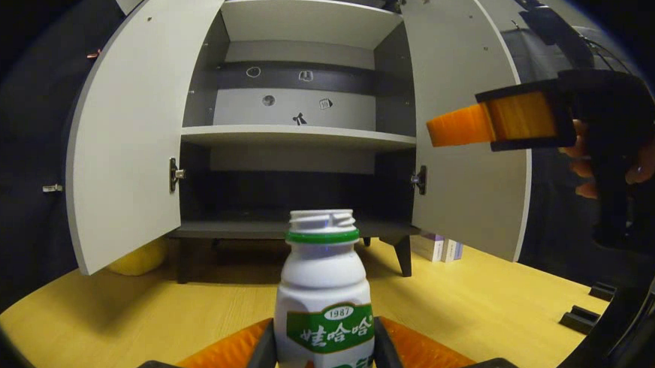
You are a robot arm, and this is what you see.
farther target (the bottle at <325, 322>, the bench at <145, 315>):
the bench
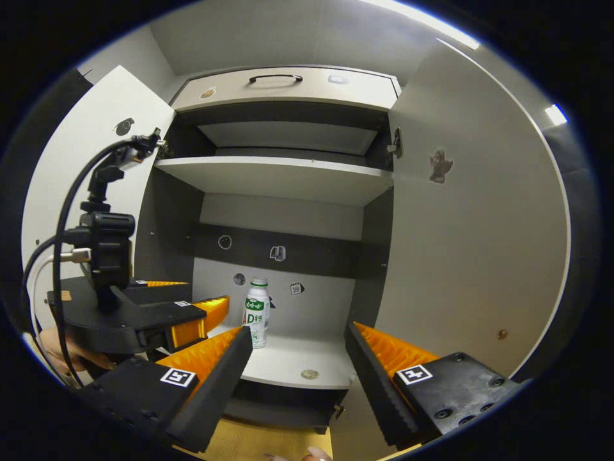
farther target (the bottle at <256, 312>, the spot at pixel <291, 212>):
the spot at pixel <291, 212>
